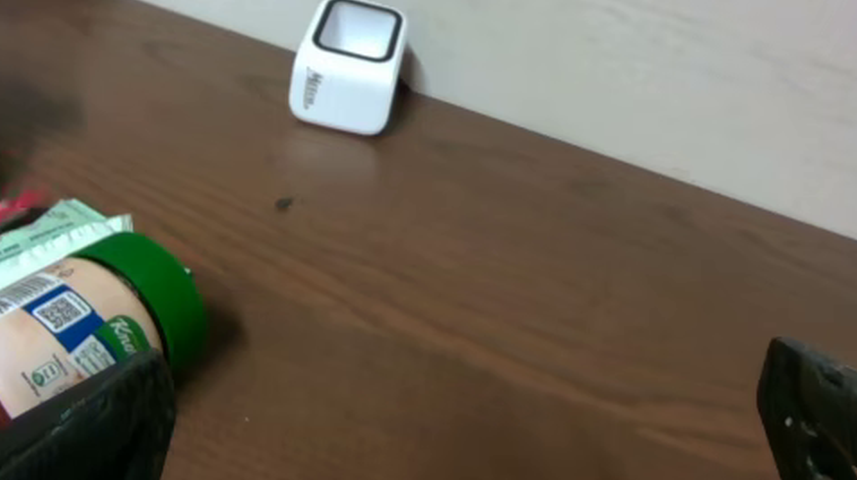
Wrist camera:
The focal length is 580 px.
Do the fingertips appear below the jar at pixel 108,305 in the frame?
yes

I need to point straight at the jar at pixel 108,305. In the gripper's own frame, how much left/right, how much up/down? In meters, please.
0.133 m left, 0.063 m down

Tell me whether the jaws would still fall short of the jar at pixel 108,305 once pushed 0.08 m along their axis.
yes

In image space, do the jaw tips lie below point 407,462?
no

